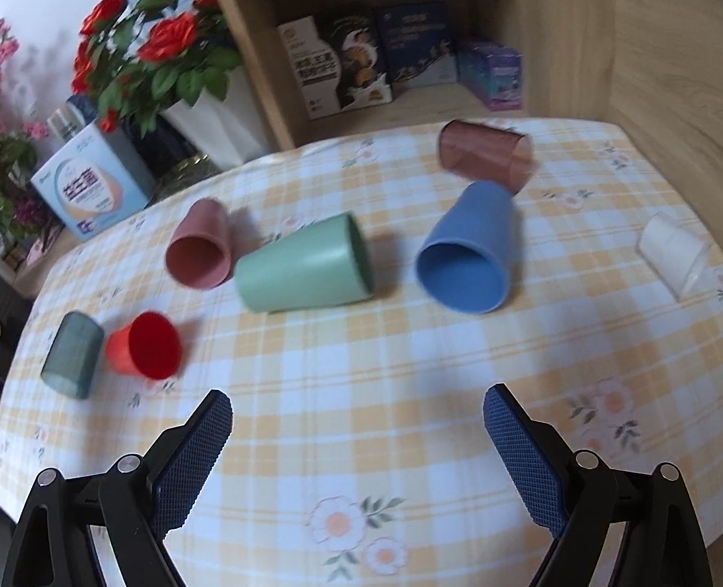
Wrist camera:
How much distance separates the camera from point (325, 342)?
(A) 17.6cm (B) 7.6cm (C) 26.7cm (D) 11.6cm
(C)

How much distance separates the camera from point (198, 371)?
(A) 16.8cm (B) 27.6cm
(B)

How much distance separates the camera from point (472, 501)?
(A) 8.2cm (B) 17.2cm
(B)

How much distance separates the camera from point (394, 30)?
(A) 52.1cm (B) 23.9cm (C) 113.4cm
(A)

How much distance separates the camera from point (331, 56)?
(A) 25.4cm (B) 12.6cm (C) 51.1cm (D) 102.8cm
(C)

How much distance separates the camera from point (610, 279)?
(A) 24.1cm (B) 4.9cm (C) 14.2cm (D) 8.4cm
(A)

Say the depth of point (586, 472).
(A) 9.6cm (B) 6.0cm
(B)

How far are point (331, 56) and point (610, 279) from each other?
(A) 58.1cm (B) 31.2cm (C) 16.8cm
(A)

